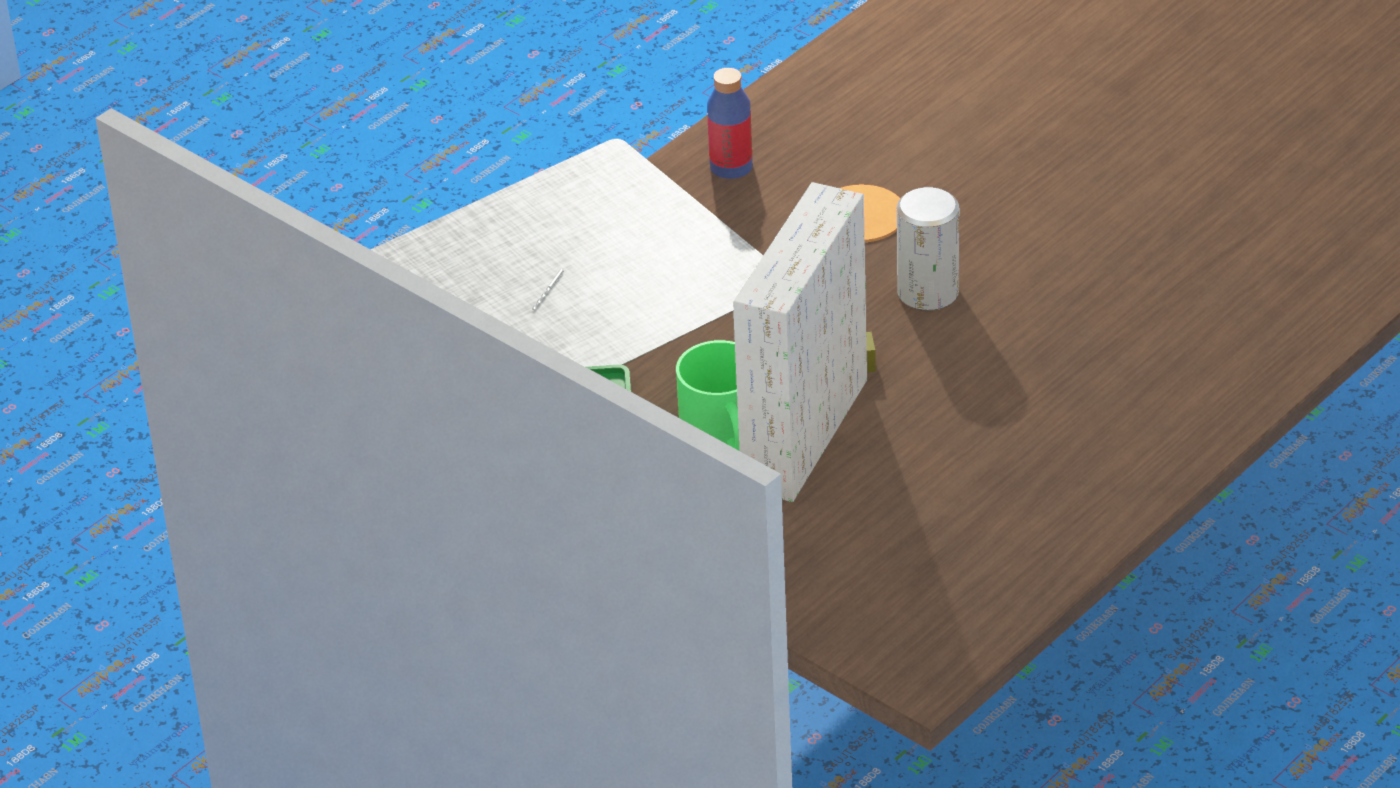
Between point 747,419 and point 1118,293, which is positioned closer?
point 747,419

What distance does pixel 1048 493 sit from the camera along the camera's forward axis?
401.4 cm

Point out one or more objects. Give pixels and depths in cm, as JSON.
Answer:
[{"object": "bottle", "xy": [729, 126], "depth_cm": 438.6}, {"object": "can", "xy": [928, 249], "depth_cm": 418.3}]

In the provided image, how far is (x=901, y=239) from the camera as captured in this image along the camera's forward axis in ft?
13.765

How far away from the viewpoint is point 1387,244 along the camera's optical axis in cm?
429.7

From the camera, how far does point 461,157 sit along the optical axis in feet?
18.131

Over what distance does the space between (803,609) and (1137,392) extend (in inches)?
18.58

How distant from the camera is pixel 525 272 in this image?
431.9cm

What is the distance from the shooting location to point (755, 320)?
3.881m

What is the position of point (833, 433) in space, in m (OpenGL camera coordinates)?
(0.138, -0.041, -4.093)

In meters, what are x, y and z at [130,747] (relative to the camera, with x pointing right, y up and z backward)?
(-0.672, -0.417, -4.674)

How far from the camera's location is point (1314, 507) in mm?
4908

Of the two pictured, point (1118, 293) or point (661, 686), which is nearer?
point (661, 686)

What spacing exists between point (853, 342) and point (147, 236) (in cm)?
74.9

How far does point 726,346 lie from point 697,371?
0.042m

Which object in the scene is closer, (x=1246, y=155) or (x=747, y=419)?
(x=747, y=419)

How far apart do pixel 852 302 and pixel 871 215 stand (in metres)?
0.336

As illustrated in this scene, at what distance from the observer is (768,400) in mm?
3942
